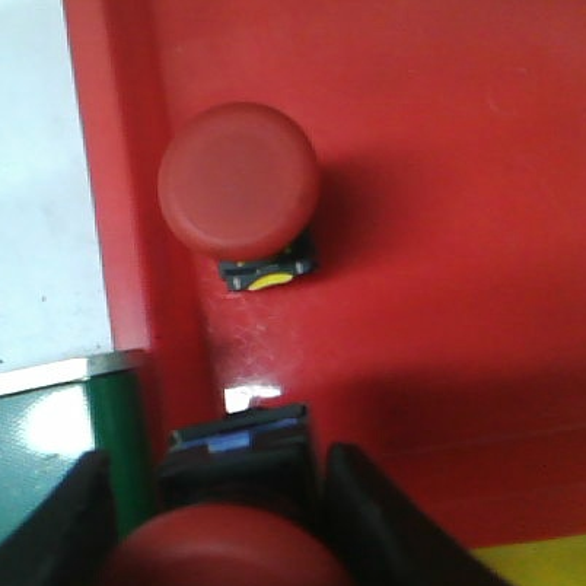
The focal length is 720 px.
In reality, the red button at <239, 171> is 3.9 centimetres wide.
The red button at <239, 171> has a depth from the camera of 17.3 centimetres.
